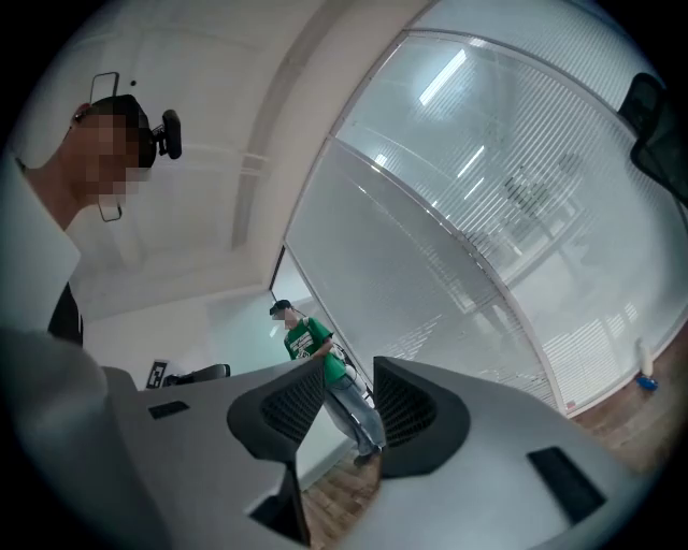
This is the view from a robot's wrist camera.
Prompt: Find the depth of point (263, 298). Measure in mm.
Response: roughly 1934 millimeters

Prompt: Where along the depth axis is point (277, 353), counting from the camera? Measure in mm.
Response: roughly 1625 millimeters

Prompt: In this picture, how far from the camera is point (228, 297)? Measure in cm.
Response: roughly 173 centimeters

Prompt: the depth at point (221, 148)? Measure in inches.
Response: roughly 44 inches

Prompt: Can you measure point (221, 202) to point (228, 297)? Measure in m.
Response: roughly 1.15 meters

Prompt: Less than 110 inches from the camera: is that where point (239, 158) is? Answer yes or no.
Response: yes

